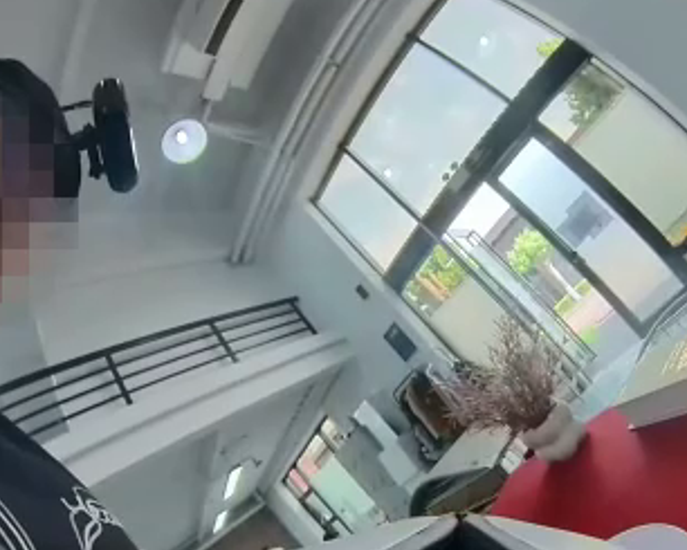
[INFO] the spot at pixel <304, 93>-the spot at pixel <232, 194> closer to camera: The spot at pixel <304, 93>.
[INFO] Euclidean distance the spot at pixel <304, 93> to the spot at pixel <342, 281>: 247 centimeters.
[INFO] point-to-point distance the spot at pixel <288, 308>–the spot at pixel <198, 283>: 134 centimeters.
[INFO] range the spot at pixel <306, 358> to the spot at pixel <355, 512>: 356 centimeters.
